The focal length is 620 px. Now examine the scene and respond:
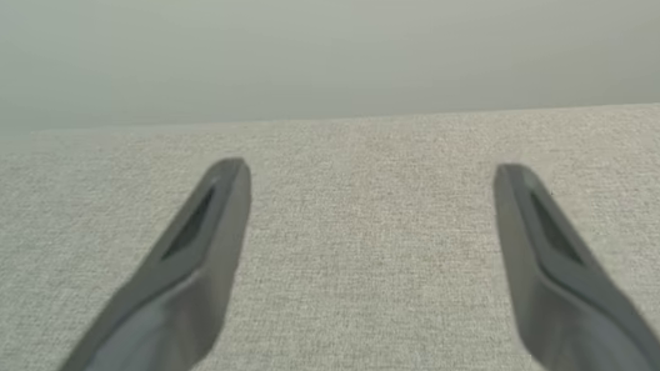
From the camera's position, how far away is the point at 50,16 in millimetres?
694

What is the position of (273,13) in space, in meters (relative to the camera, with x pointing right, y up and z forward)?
(-0.061, 0.186, 0.649)

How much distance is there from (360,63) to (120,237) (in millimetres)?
391

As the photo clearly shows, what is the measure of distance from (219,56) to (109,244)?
1.283 feet

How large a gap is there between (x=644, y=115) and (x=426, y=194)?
7.15 inches

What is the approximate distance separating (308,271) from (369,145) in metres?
0.133

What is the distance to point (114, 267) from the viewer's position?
32.4cm

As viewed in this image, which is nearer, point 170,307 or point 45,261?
point 170,307

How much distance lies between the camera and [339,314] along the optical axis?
28.0 cm

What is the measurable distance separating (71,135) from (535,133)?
346 mm

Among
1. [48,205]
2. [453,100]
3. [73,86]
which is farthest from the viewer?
[73,86]

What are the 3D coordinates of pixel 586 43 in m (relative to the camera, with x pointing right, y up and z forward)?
(0.266, 0.147, 0.613)

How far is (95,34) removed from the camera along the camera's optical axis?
2.293ft

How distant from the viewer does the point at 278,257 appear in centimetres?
31.6

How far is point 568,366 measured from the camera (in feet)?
0.253

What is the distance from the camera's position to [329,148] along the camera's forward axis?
41.4 centimetres

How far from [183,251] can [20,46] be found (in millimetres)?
745

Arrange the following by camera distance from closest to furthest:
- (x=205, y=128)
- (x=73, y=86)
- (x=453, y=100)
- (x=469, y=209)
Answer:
(x=469, y=209) → (x=205, y=128) → (x=453, y=100) → (x=73, y=86)

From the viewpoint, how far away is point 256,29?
663 millimetres

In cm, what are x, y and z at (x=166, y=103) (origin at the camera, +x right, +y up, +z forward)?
(-19.6, 10.0, 74.0)

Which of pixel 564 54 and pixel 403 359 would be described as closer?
pixel 403 359

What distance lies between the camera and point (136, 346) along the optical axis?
0.245 ft

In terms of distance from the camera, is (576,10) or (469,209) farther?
(576,10)
